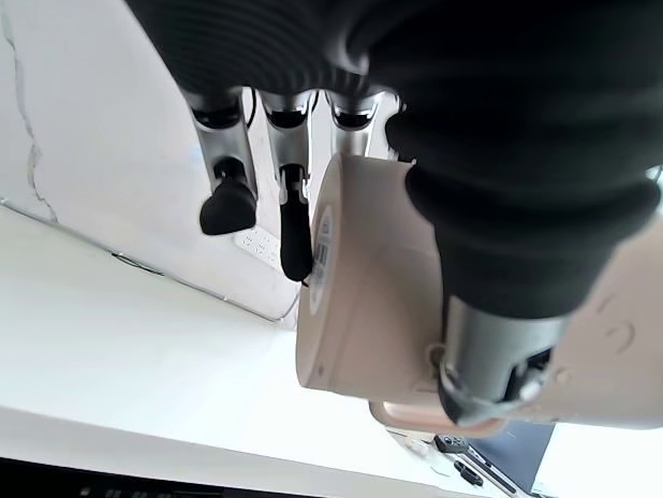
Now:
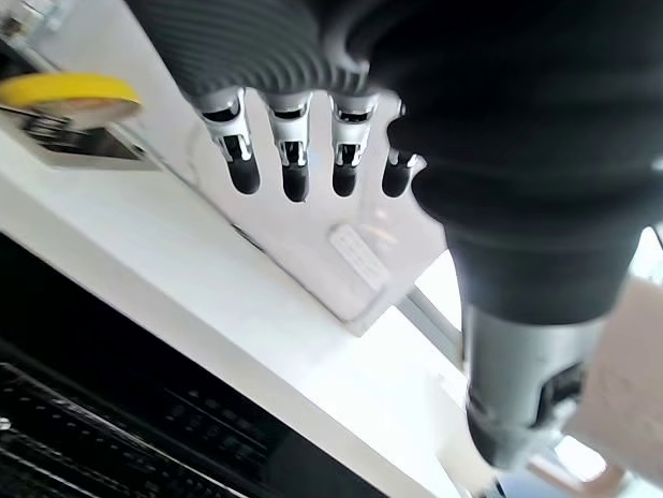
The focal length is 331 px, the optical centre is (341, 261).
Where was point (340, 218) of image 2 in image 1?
hidden
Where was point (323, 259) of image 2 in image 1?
[233, 263]
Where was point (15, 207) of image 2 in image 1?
out of view
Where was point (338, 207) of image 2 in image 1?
hidden
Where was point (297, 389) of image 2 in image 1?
[210, 445]
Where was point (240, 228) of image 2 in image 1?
[124, 254]
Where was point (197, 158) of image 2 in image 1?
[42, 186]
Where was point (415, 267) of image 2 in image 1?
hidden
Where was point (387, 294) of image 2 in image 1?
hidden
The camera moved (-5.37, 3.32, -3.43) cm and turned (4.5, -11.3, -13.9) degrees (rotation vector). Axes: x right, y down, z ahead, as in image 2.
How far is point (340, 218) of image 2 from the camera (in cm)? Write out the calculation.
Same point in image 1: hidden, so can't triangulate
Depth by eye ≈ 86.6 cm
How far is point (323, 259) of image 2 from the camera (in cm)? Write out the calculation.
Same point in image 1: (233, 263)
Lens distortion: small
Corrected for the turn = (233, 263) rotated by (-4.5, 11.3, 13.9) degrees = (301, 271)
Parallax in x = 301 - 323 = -22 px
Pixels from centre = 301 - 341 = -40 px
Depth = (focal length · move right - pixels from centre · move ahead) / parallax = (331 · (-5.37) - (-40) · (-3.43)) / (-22) = (-1777.47 - 137.2) / (-22) = -1914.67 / (-22) = 87.0 cm
